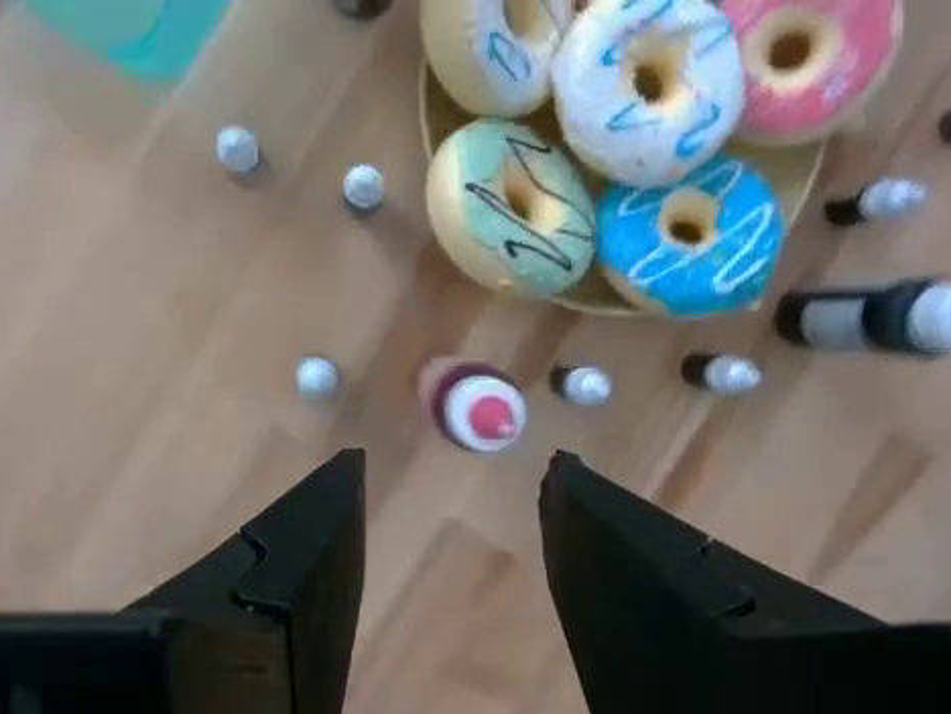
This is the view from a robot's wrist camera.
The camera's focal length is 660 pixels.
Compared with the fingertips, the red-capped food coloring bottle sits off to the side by 0.013m to the right.
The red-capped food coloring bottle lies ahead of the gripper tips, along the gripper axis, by 0.123m.
